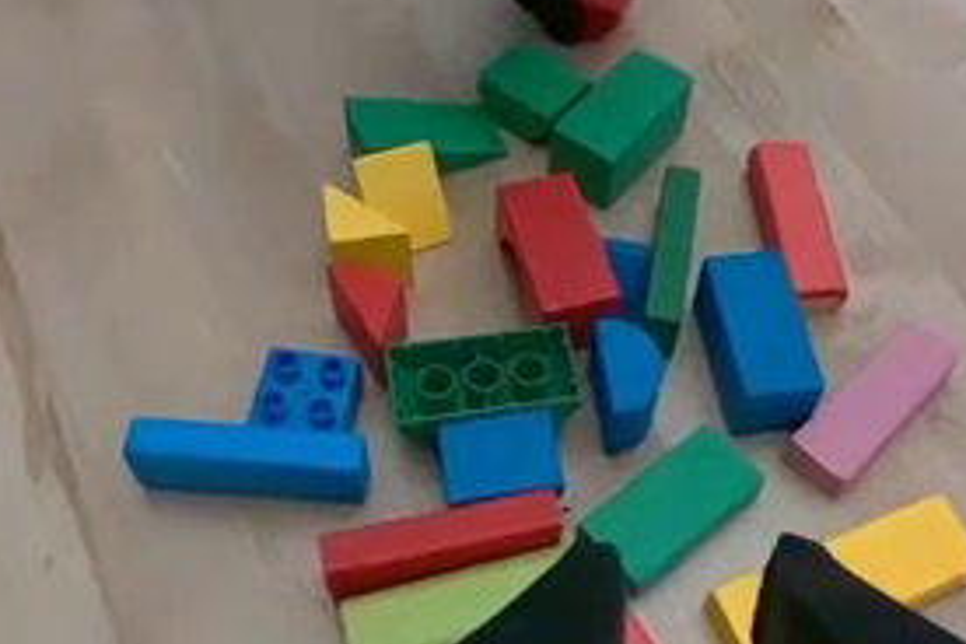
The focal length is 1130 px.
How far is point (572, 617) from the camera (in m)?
0.084
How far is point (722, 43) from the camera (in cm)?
51.8
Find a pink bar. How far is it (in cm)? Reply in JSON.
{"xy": [862, 414], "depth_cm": 40.2}
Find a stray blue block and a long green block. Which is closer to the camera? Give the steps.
Stray blue block: at (754, 330), depth: about 39.9 cm
Long green block: at (414, 621), depth: about 34.7 cm
Compare the depths: 34.7 < 39.9
Closer: long green block
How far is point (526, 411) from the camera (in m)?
0.382
